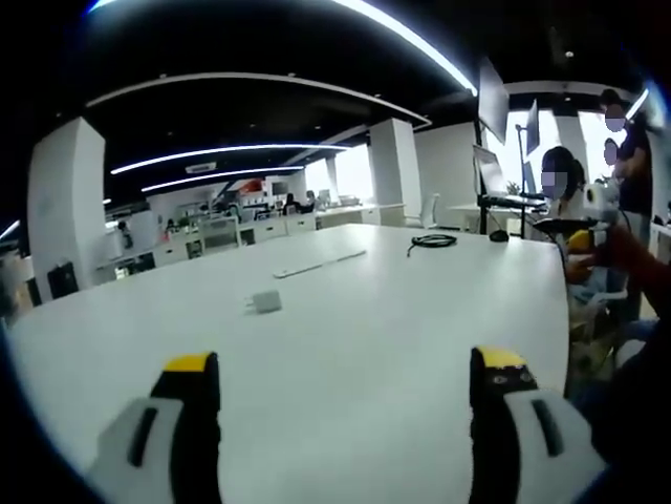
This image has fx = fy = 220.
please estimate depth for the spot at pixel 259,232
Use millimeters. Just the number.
2374
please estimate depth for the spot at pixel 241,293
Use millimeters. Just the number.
462
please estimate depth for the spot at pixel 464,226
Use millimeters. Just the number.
2203
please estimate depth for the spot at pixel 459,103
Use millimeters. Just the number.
3273
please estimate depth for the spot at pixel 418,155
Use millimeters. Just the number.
5233
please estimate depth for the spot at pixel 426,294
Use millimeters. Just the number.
364
